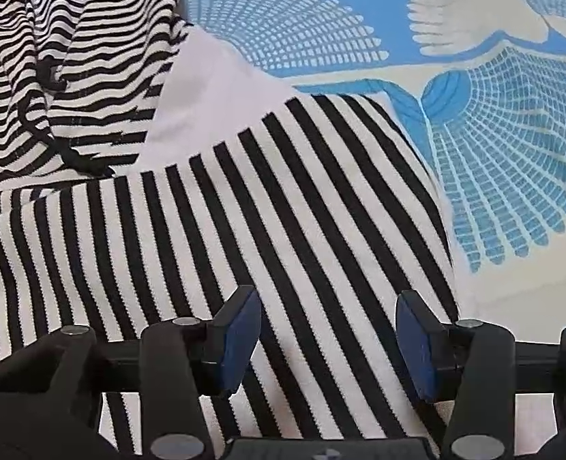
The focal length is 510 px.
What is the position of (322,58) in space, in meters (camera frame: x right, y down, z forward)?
(0.027, -0.122, 0.347)

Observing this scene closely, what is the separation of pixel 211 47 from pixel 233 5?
3.55 inches

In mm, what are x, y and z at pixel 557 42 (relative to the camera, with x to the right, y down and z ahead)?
(216, -146, 341)

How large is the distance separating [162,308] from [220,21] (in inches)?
9.88

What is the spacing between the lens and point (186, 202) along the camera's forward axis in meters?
0.267

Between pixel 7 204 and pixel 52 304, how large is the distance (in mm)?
79

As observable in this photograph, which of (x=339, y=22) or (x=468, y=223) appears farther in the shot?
(x=339, y=22)

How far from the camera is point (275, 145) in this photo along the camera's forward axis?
268 mm

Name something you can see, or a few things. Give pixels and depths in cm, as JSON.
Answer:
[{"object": "hoodie", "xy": [74, 77], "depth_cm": 34.0}, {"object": "striped sleeve", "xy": [266, 213], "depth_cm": 25.8}]

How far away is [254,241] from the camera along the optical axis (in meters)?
0.250

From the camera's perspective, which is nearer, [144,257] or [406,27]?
[144,257]

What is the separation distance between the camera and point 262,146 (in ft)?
0.885

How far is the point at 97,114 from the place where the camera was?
1.066 ft

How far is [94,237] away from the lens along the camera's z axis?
0.248 metres

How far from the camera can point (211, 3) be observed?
39.8 centimetres

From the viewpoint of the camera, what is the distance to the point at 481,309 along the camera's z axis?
0.773 ft

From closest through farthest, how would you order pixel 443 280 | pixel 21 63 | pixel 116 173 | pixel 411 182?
pixel 443 280
pixel 411 182
pixel 116 173
pixel 21 63

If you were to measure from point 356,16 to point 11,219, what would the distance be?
11.35 inches
